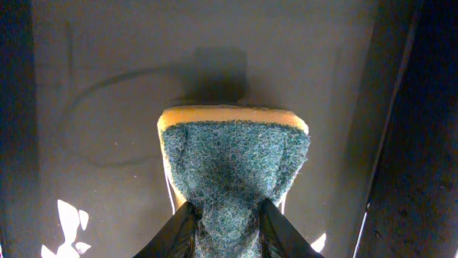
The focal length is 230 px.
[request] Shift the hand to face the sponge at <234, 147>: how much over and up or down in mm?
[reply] 3 millimetres right; 31 millimetres up.
